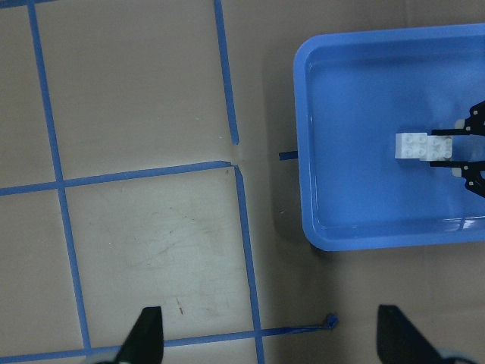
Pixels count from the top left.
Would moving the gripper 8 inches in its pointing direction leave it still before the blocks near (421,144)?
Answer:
Yes
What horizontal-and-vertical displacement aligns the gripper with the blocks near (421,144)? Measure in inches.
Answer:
Right by 8.2 inches, then up by 3.0 inches
